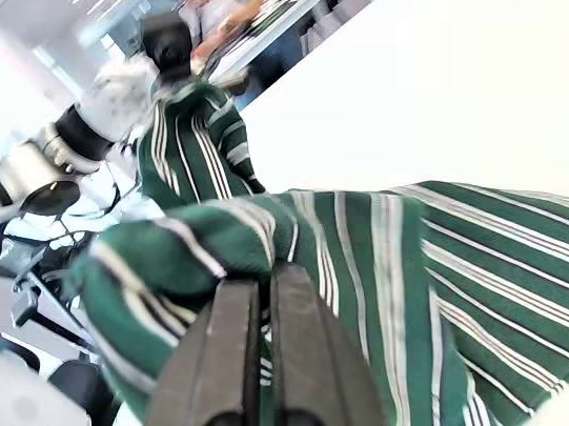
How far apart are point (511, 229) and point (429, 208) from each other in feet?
0.196

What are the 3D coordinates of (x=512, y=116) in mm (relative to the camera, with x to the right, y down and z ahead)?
(199, -84, 289)

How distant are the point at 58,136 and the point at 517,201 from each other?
43.5 centimetres

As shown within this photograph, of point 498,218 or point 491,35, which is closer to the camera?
point 498,218

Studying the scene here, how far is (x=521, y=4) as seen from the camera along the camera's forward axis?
1.307 feet

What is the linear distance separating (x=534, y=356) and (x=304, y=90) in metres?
0.562

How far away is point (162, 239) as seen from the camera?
96 millimetres

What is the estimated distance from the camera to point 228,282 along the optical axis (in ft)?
0.283

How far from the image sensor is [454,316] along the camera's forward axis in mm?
202

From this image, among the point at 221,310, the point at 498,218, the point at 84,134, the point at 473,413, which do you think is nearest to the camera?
the point at 221,310

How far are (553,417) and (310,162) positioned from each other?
0.345 m

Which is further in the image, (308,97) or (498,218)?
(308,97)

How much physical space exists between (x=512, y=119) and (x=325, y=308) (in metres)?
0.302

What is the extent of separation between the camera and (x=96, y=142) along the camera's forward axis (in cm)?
35.5

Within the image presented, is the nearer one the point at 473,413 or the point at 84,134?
the point at 473,413

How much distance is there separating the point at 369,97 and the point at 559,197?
0.966 feet

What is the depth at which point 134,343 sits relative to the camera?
0.090 metres

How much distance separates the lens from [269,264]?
92mm

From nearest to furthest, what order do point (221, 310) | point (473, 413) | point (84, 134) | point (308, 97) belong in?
1. point (221, 310)
2. point (473, 413)
3. point (84, 134)
4. point (308, 97)

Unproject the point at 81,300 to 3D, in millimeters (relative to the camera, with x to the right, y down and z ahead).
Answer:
(-60, 26, 92)

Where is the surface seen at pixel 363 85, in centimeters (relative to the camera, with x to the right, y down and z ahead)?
(11.8, -19.1, 49.6)

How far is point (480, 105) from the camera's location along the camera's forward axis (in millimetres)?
322

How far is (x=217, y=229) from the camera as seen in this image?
0.097m
